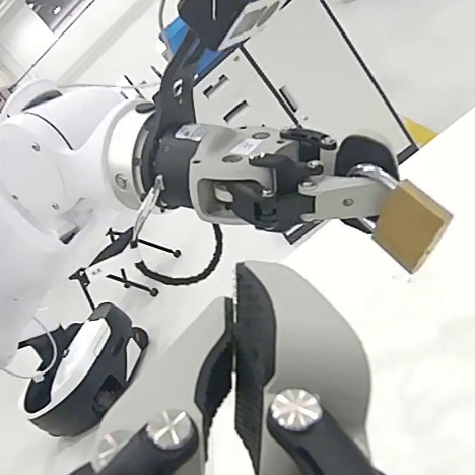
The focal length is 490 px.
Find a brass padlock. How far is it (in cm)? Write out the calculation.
Position in the image: (411, 220)
Edge pixels: (373, 236), (414, 184)
Size in the image = √((414 - 373)² + (236 - 184)²) = 66 px
True size ≈ 3.6 cm
Depth = focal length × true size / size in the image = 490 × 3.6 / 66 = 26.7 cm
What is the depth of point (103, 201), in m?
0.402
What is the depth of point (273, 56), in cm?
200.2
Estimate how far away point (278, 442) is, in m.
0.097
